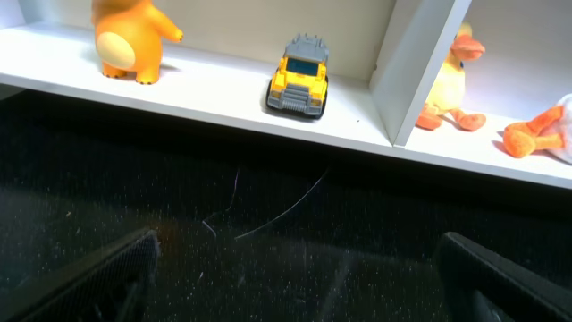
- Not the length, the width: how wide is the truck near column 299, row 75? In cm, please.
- approximately 5.2 centimeters
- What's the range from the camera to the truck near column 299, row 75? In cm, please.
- approximately 28.7 centimeters
